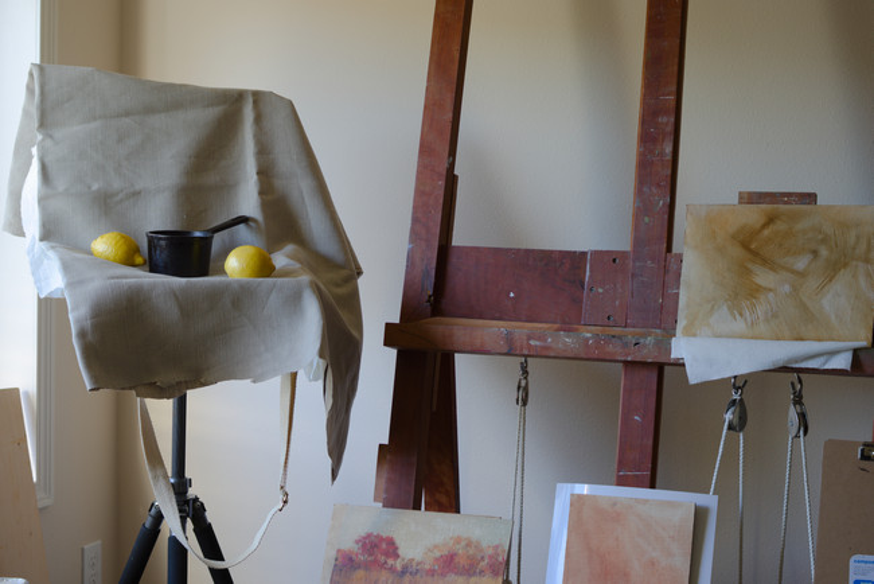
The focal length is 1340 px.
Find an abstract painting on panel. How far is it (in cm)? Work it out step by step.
Pixel: (777, 272)
Edge pixels: (682, 273), (873, 271)
Apparent span = √((873 − 682)² + (273 − 271)²) = 191 px
Physical span ≈ 29.2 cm
Depth = focal length × physical span ÷ apparent span = 1340 × 29.2 ÷ 191 = 204.9 cm
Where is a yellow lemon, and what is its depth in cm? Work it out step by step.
Pixel: (117, 249)
Edge pixels: (92, 241), (144, 259)
Apparent span = √((144 − 92)² + (259 − 241)²) = 55 px
Physical span ≈ 8.5 cm
Depth = focal length × physical span ÷ apparent span = 1340 × 8.5 ÷ 55 = 207.1 cm
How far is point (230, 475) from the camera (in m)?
2.863
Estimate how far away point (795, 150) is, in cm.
247.6
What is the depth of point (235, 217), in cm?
220.1
